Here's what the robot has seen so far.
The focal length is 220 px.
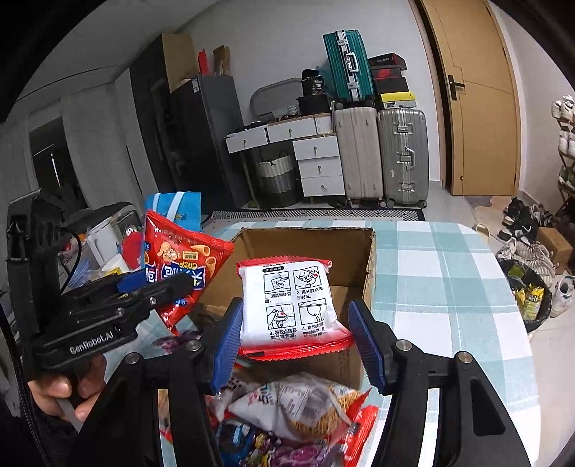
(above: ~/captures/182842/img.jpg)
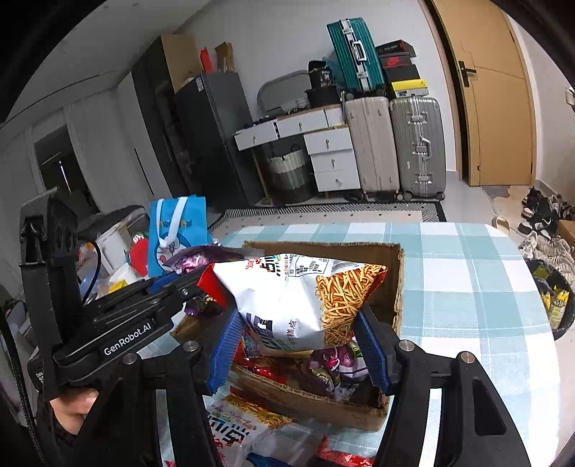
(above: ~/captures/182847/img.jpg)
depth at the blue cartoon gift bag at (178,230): 53.7 centimeters
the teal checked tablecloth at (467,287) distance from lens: 23.7 centimeters
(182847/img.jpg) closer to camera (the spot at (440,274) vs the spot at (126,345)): the spot at (126,345)
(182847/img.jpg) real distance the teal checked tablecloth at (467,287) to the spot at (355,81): 148.9 centimeters
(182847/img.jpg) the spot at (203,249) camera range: 17.6 centimeters
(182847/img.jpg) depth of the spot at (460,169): 148.5 centimeters
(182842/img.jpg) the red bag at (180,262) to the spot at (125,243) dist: 76.2 centimeters
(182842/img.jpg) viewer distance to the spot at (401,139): 123.3 centimeters
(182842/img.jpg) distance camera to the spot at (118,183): 236.3 centimeters
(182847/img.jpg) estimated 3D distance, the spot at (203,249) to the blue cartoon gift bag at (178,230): 44.0 centimeters
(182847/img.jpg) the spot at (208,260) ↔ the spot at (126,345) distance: 10.5 centimeters
